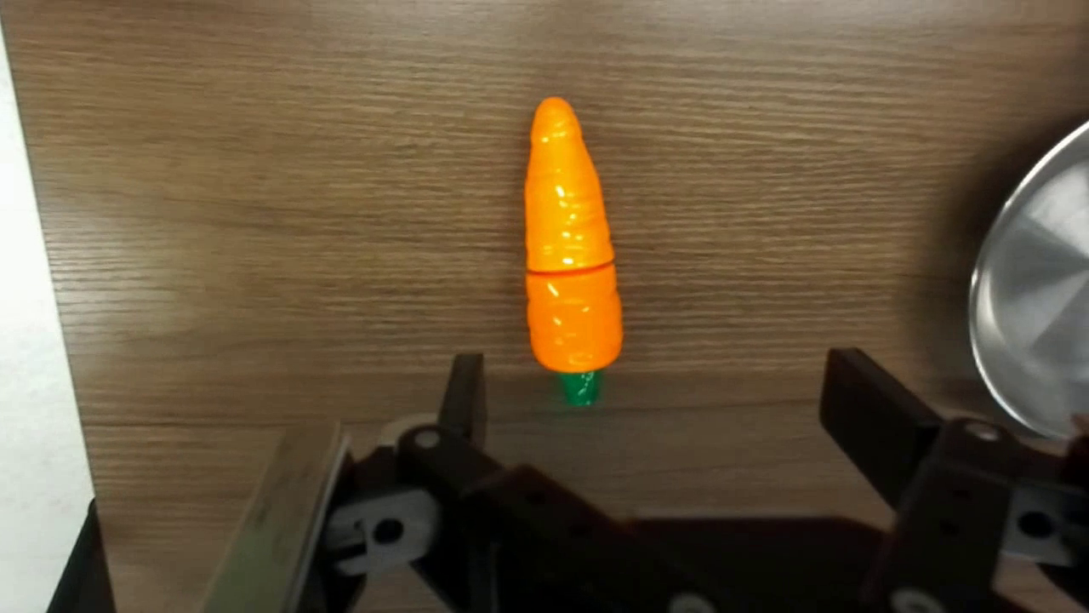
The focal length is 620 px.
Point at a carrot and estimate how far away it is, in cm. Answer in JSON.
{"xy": [573, 312], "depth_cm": 21.8}
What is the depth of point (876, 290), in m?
0.261
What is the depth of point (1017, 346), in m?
0.266
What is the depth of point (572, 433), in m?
0.276
